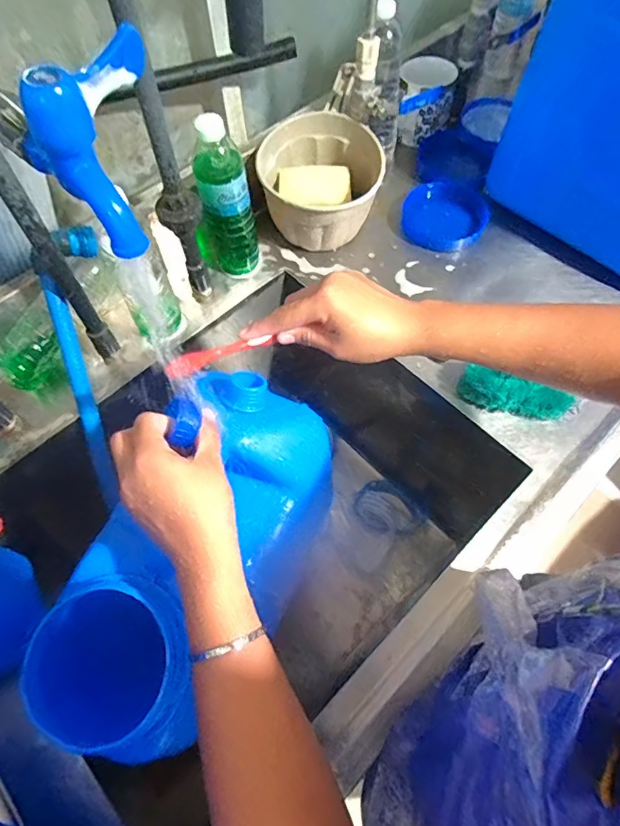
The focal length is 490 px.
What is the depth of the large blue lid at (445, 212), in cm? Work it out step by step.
Edge pixels: (400, 215), (490, 215)
Physical span ≈ 13.7 cm
Span in the image = 490 - 400 = 90 px
Distance from the camera = focal length × physical span / span in the image = 490 × 13.7 / 90 = 74.6 cm
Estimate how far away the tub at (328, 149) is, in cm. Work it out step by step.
Edge pixels: (320, 110), (320, 252)
Physical span ≈ 20.0 cm
Span in the image = 252 - 110 = 142 px
Distance from the camera = focal length × physical span / span in the image = 490 × 20.0 / 142 = 69.0 cm
